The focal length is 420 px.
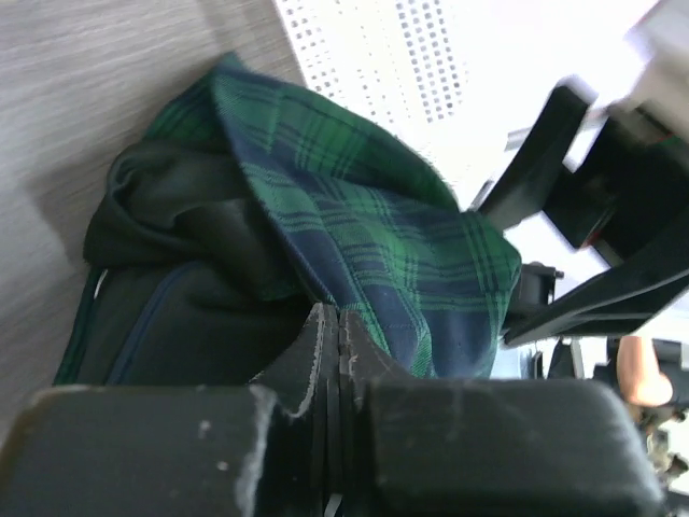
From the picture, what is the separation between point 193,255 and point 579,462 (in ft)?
0.602

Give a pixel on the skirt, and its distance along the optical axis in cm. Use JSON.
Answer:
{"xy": [377, 237], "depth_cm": 21.3}

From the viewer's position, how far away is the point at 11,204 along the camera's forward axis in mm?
207

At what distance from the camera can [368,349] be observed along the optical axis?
0.326 feet

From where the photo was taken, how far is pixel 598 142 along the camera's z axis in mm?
239

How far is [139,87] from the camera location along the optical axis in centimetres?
26.0

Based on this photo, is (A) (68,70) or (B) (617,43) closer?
(A) (68,70)

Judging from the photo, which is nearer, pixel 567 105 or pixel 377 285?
pixel 377 285

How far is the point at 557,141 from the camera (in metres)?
0.237

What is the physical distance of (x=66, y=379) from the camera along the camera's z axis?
209 mm

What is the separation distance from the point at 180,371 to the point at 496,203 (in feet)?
0.666

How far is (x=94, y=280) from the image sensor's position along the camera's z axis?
21.9cm

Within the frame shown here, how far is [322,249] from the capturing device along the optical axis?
17.9 cm

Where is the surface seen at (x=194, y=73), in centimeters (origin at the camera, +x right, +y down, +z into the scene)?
(-10.5, -13.0, 29.1)

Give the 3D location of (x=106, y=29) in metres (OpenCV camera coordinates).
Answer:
(-0.140, -0.136, 0.245)

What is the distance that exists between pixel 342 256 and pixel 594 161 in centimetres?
16.8

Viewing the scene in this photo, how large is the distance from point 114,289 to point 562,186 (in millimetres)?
266

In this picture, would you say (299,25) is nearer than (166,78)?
No
